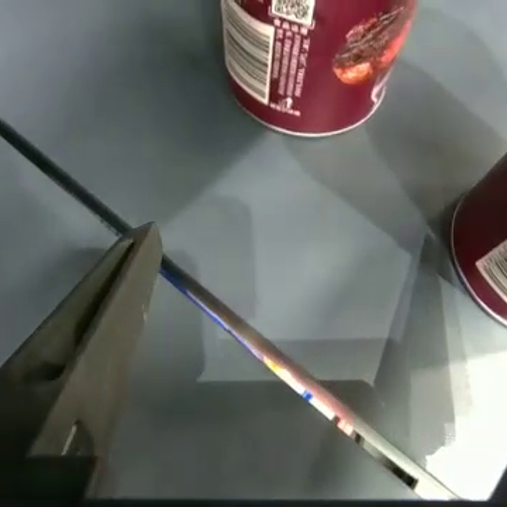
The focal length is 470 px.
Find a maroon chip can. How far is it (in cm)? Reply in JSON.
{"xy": [310, 48], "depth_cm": 14.0}
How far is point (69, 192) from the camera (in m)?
0.169
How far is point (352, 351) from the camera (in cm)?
15.7
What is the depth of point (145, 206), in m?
0.169
